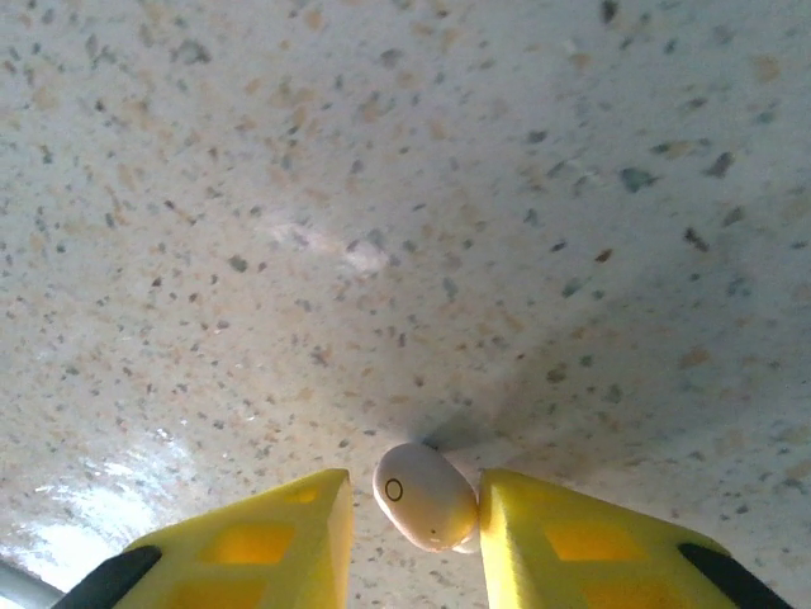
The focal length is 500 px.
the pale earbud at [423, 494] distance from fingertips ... 3 mm.
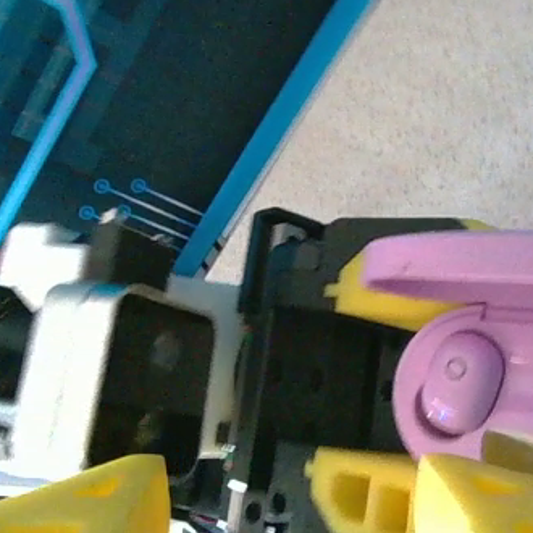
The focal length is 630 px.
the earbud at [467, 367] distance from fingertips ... 57 mm.
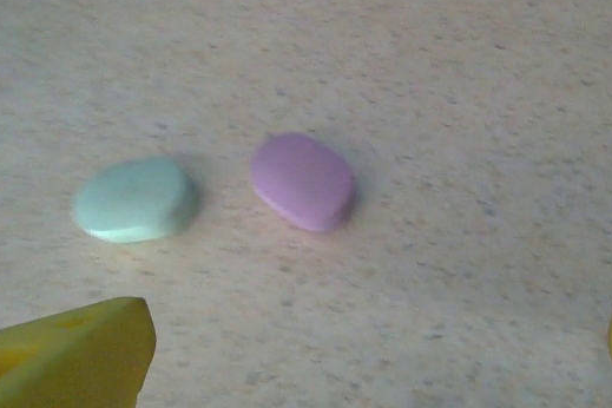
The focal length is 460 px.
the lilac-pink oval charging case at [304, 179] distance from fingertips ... 151 mm.
